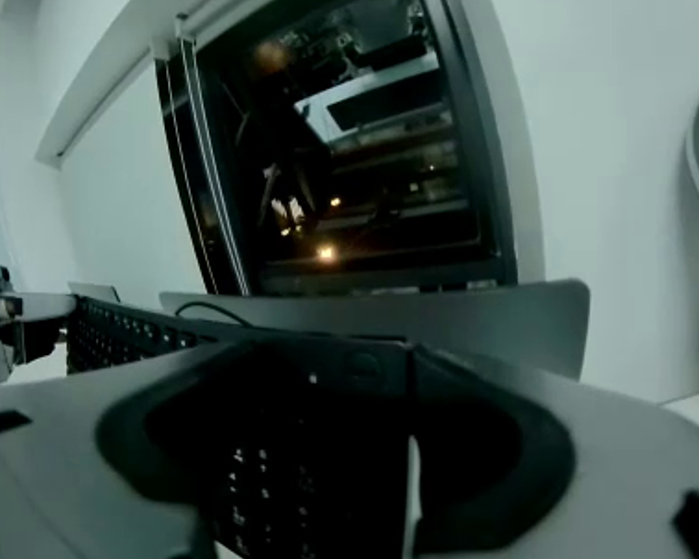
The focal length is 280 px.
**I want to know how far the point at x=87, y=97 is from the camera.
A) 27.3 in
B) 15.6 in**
A

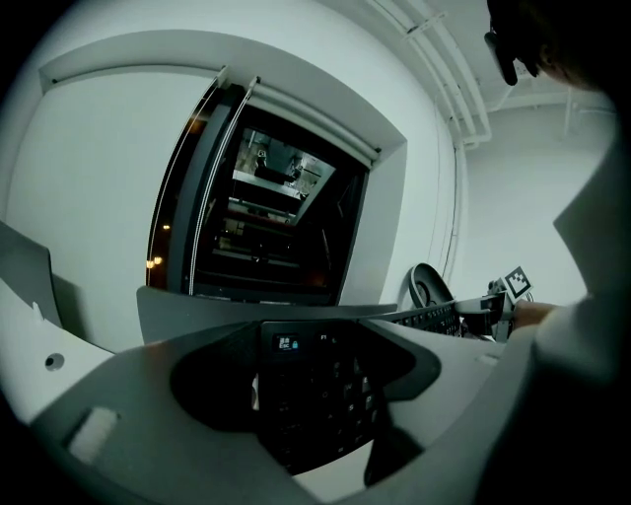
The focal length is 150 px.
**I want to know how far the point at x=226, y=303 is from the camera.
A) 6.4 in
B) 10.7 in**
B

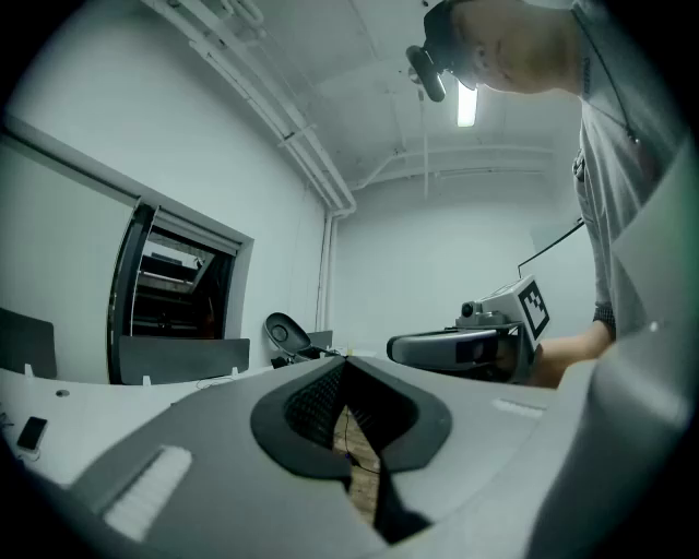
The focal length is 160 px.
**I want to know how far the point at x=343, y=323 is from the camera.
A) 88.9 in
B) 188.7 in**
A

